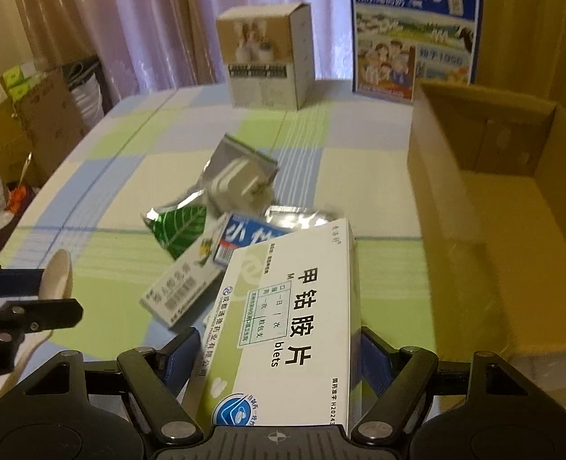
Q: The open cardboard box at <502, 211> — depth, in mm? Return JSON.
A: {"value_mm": 360}
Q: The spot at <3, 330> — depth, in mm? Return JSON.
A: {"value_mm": 118}
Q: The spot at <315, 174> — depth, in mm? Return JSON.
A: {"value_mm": 438}
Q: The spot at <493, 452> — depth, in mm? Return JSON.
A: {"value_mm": 43}
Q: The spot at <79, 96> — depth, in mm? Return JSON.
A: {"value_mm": 1232}
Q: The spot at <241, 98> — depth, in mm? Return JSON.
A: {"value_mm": 583}
